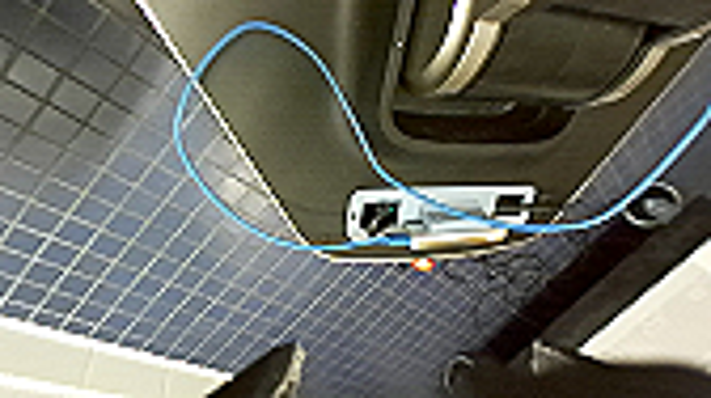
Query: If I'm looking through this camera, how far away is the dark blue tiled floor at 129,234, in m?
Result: Roughly 0.647 meters.
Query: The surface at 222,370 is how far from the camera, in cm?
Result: The surface at 222,370 sits about 87.7 centimeters away.
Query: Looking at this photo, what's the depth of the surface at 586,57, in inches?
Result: 10.5 inches or so.
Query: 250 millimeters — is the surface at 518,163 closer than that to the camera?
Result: No
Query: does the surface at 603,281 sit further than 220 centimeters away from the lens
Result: No
